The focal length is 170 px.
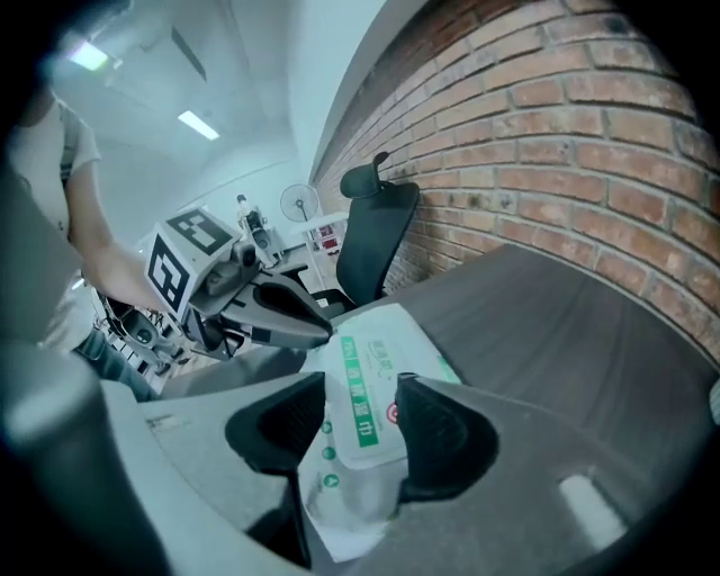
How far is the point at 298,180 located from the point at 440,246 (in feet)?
12.270

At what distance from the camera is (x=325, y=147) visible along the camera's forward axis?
135.2cm

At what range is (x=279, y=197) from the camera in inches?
125.03

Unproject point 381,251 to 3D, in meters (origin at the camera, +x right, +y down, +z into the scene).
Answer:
(0.075, -0.141, 0.640)

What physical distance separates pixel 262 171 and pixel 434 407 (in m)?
4.348

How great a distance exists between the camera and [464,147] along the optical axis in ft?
1.095

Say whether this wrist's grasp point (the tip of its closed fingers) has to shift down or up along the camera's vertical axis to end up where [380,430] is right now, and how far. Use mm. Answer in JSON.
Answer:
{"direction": "down", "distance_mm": 37}

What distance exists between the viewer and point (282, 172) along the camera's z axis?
302.0 cm

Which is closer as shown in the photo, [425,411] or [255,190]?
[425,411]

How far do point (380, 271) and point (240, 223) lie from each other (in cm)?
350.9

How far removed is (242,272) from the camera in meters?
0.153

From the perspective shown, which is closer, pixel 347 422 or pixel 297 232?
pixel 347 422

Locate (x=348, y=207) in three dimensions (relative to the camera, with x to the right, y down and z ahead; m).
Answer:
(-0.141, -0.799, 1.586)

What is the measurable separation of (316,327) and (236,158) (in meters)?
4.531

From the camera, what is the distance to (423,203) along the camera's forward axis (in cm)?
59.3

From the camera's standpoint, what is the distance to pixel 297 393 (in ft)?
0.245

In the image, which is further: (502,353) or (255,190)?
(255,190)

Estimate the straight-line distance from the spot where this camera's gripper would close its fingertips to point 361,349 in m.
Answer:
0.038

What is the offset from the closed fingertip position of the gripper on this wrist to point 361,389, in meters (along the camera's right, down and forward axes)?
(0.006, 0.021, 0.006)

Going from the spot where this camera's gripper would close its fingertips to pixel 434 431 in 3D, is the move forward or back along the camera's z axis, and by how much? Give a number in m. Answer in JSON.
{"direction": "back", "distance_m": 0.041}

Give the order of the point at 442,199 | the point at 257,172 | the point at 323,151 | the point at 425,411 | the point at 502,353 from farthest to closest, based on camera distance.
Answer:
1. the point at 257,172
2. the point at 323,151
3. the point at 442,199
4. the point at 502,353
5. the point at 425,411

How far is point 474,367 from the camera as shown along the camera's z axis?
5.52 inches

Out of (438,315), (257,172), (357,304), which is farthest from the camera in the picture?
(257,172)

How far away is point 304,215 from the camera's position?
3.276 meters

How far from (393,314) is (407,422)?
0.334 feet

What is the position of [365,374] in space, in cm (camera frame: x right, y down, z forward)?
(0.2, 6.7, 12.3)

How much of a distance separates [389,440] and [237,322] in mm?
151
